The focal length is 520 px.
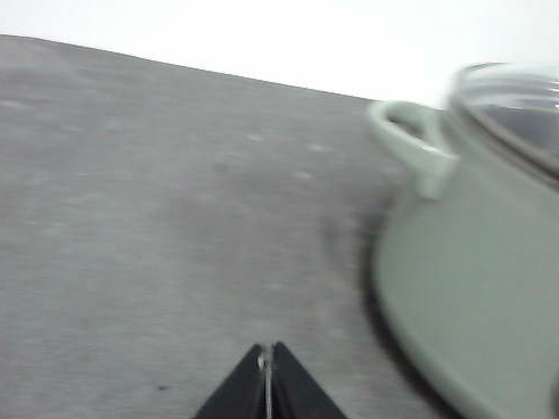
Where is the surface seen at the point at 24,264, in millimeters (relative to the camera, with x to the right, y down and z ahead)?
(-155, 34, 313)

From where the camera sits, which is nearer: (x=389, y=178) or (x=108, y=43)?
(x=389, y=178)

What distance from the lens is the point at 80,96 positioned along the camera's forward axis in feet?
1.831

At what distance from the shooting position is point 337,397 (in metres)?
0.268

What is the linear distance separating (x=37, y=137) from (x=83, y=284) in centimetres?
20.9

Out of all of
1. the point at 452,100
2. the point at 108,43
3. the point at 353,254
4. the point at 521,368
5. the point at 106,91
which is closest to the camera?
the point at 521,368

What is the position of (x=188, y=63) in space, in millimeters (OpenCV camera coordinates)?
(-124, -199, 715)

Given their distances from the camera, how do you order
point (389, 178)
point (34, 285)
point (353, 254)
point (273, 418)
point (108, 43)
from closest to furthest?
point (273, 418) → point (34, 285) → point (353, 254) → point (389, 178) → point (108, 43)

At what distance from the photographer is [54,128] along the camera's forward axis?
0.481m

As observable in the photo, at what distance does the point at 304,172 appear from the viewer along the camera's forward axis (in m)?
0.499

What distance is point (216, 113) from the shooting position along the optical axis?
59.2 cm

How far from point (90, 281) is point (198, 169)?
0.586ft

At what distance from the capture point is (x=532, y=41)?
2.317ft

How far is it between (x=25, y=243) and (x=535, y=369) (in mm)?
296

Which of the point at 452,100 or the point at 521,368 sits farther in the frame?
the point at 452,100

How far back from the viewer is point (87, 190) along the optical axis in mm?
397

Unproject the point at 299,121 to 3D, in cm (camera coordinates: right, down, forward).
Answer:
(2.4, -10.5, 62.0)

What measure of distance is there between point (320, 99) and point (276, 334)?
46.6 centimetres

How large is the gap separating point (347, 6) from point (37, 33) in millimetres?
408

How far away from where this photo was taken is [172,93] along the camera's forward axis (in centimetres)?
61.9

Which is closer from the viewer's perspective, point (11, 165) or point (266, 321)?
point (266, 321)

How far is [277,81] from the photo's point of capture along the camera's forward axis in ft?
2.394

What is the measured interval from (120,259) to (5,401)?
118 mm
